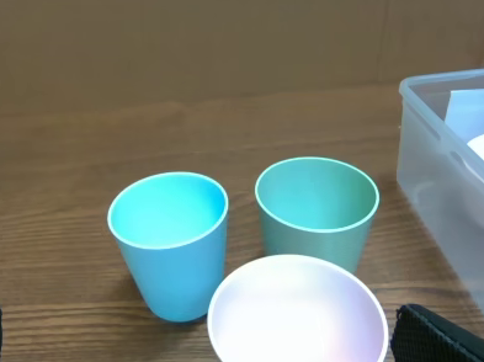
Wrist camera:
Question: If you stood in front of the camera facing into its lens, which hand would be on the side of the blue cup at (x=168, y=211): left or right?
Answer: Right.

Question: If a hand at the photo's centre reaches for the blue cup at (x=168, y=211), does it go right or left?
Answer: Left.

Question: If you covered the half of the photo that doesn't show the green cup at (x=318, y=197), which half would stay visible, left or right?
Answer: Right.

